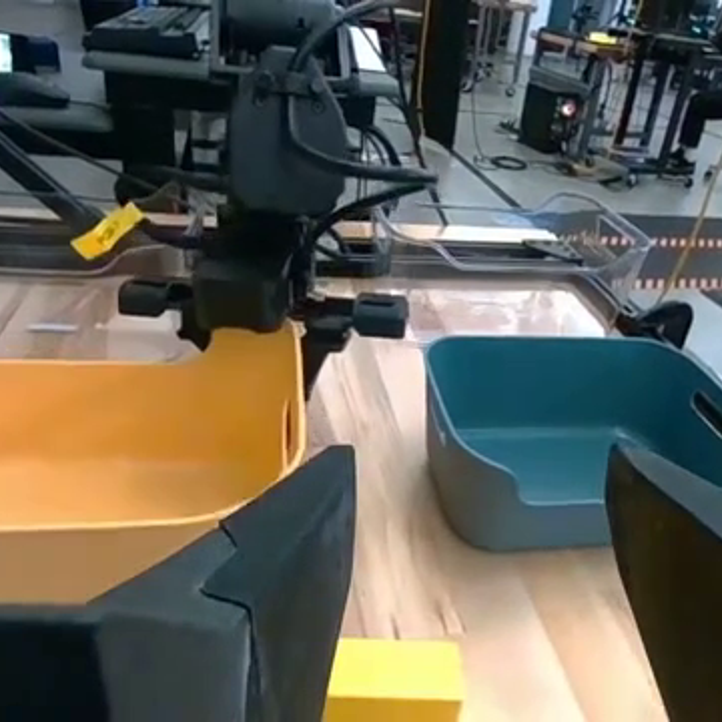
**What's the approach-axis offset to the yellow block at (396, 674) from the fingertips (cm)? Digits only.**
12.8

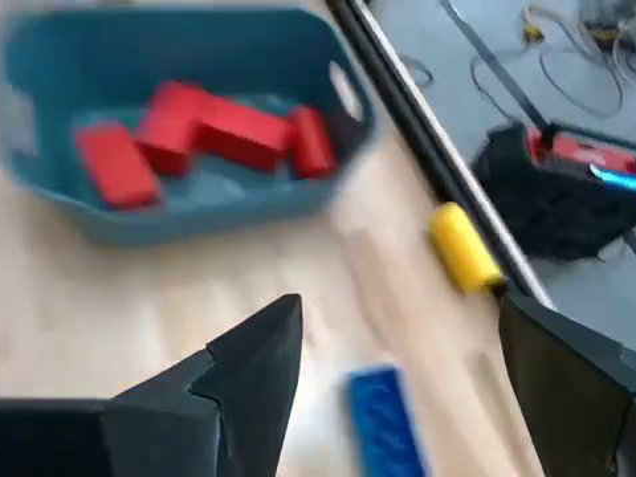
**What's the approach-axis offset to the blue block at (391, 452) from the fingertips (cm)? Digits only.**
8.3

